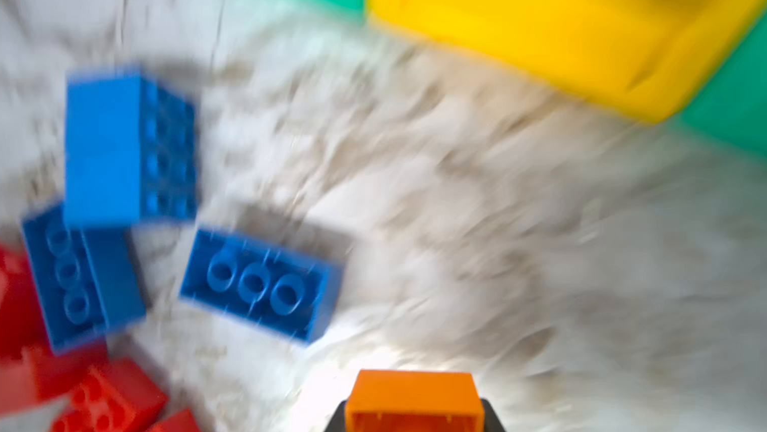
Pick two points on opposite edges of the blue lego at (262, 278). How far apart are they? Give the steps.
True size ≈ 3.3 cm
Edges: (249, 320), (273, 245)
Size in pixels = √((273 − 249)² + (320 − 245)²) = 79 px
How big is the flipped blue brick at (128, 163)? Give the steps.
True size ≈ 6.5 cm
Edges: (127, 72), (130, 224)
Size in pixels = √((130 − 127)² + (224 − 72)²) = 152 px
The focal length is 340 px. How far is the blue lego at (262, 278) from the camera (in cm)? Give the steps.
Distance = focal length × true size ÷ size in pixels = 340 × 3.3 ÷ 79 = 14.2 cm
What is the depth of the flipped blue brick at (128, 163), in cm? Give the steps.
Distance = focal length × true size ÷ size in pixels = 340 × 6.5 ÷ 152 = 14.5 cm
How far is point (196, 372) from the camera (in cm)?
17.1
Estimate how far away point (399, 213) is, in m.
0.162
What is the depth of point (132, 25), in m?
0.191
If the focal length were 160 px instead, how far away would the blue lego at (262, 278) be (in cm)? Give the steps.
Distance = focal length × true size ÷ size in pixels = 160 × 3.3 ÷ 79 = 6.7 cm
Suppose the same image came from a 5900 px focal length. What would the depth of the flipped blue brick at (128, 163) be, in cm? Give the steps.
Distance = focal length × true size ÷ size in pixels = 5900 × 6.5 ÷ 152 = 252.3 cm
